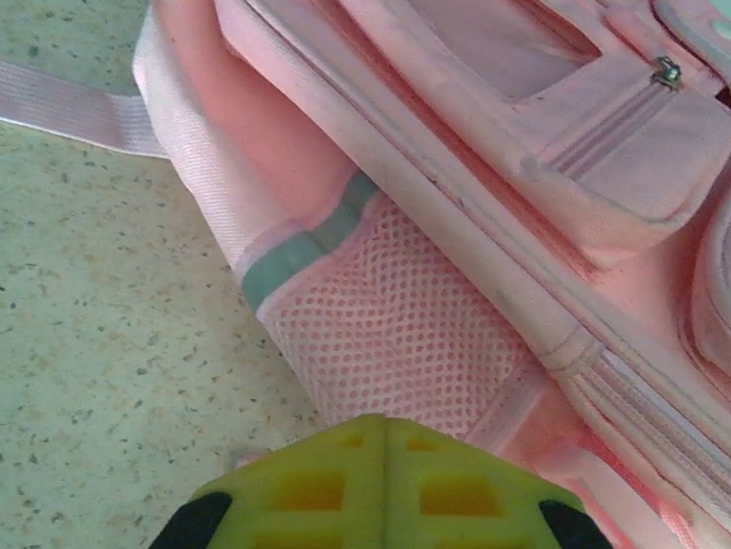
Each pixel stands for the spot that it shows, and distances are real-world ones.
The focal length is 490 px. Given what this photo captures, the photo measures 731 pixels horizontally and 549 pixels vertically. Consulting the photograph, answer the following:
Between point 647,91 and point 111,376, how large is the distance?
21.0cm

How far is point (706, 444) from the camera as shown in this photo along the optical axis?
11.1 centimetres

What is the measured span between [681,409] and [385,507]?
89 millimetres

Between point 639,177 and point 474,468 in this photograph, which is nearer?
point 474,468

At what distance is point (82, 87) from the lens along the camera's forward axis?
0.200m

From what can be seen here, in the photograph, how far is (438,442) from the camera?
0.260 feet

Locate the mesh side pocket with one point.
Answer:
(390,330)

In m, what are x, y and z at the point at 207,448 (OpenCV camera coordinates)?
(-0.056, 0.062, 0.178)

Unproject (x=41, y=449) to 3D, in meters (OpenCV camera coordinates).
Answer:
(-0.106, 0.057, 0.162)

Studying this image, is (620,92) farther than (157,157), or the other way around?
(157,157)

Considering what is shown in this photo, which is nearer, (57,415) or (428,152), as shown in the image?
(428,152)

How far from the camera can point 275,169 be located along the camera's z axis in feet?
0.471

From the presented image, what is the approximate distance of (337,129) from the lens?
5.13 inches

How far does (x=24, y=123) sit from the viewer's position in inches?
7.43

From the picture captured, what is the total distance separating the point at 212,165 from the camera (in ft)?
0.478

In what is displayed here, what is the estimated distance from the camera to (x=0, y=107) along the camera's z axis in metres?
0.187

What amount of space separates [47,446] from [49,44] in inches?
6.17

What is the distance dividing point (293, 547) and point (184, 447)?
132 millimetres
